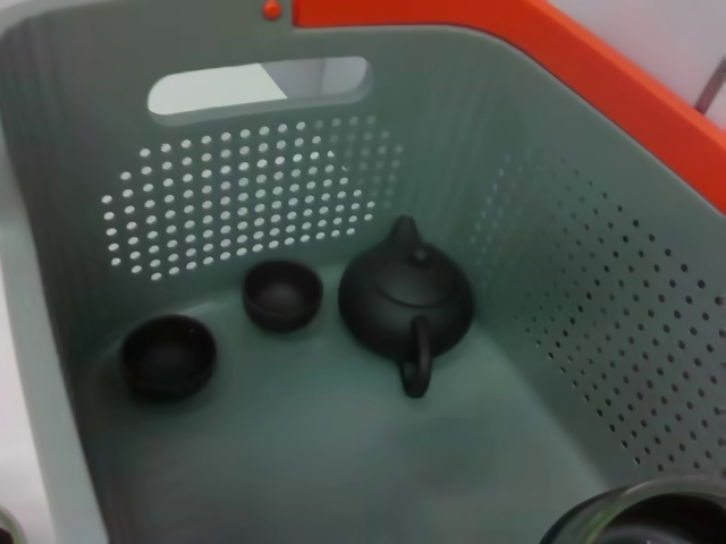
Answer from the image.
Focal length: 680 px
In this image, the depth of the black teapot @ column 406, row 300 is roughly 407 millimeters.
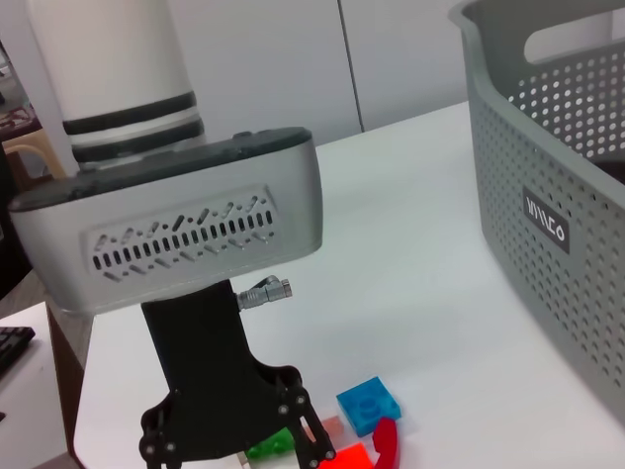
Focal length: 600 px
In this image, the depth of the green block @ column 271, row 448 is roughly 384 millimeters.
